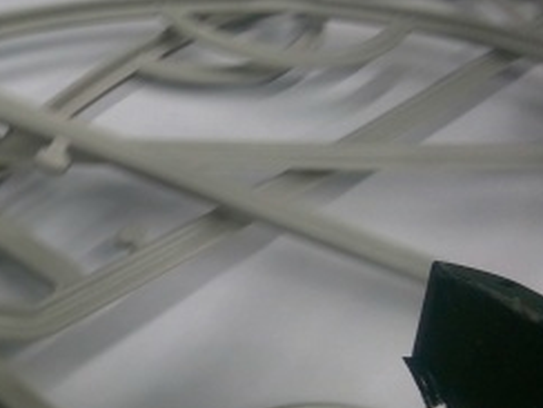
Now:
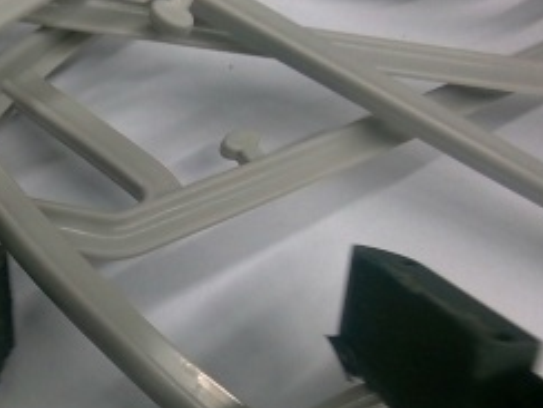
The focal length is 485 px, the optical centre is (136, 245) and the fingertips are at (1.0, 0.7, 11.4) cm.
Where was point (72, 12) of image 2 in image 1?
out of view
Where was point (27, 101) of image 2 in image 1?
out of view
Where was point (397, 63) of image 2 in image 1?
[239, 162]
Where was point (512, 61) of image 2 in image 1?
[335, 147]
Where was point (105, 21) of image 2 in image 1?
[19, 154]
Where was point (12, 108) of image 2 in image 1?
out of view
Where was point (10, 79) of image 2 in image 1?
out of view
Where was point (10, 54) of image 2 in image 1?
out of view
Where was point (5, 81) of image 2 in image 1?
out of view
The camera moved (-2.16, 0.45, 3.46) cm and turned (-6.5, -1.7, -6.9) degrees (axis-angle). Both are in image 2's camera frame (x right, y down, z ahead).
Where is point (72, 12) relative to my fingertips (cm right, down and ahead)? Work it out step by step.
Match in image 1: out of view, so can't triangulate
Estimated depth ≈ 12.1 cm
Right of the camera = (x − centre x) × depth ÷ focal length = (72 − 136) × 12.1 ÷ 485 = -1.6 cm
Down from the camera = (y − centre y) × depth ÷ focal length = (12 − 245) × 12.1 ÷ 485 = -5.8 cm
Offset = (right, down, depth) − fingertips = (-1.6, -5.8, 12.1) − (1.0, 0.7, 11.4) = (-2.6, -6.5, 0.7) cm
Between the fingers? no
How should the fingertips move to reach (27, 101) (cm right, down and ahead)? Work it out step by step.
Match in image 1: out of view, so can't triangulate
Estimated depth ≈ 11.9 cm
Right of the camera = (x − centre x) × depth ÷ focal length = (27 − 136) × 11.9 ÷ 485 = -2.7 cm
Down from the camera = (y − centre y) × depth ÷ focal length = (101 − 245) × 11.9 ÷ 485 = -3.5 cm
Offset = (right, down, depth) − fingertips = (-2.7, -3.5, 11.9) − (1.0, 0.7, 11.4) = (-3.7, -4.2, 0.5) cm
Between the fingers? no
